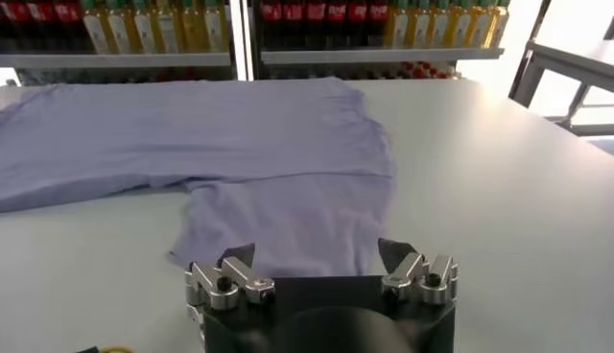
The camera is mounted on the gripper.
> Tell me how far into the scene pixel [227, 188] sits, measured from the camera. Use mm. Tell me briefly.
The camera is separated from pixel [227, 188] by 317 mm.
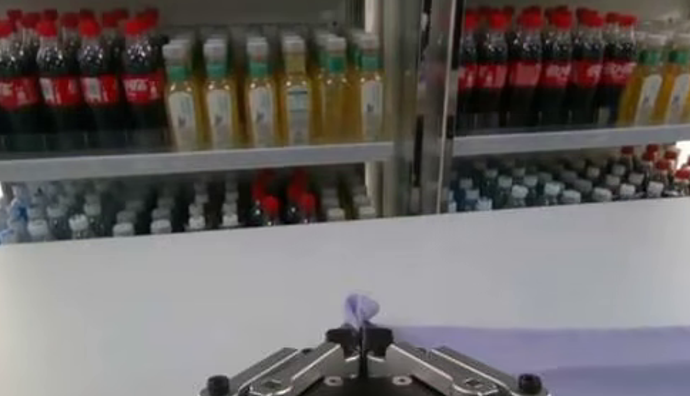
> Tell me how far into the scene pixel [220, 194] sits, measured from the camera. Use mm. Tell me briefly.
The camera is separated from pixel [220, 194] by 1089 mm.
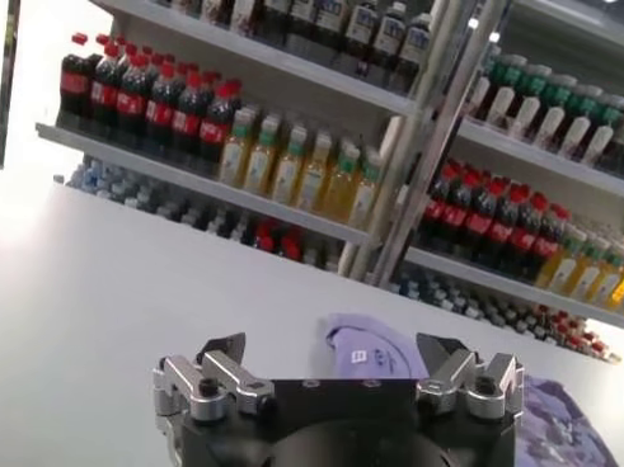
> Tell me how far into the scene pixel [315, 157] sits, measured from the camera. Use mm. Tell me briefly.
The camera is separated from pixel [315, 157] by 1092 mm.
